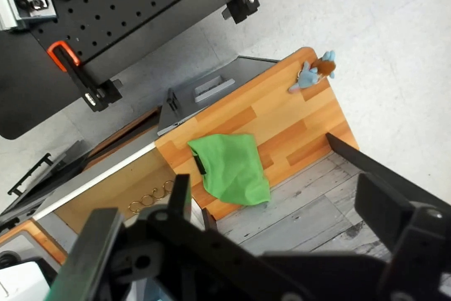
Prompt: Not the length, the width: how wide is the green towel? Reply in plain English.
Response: Around 5.4 inches across.

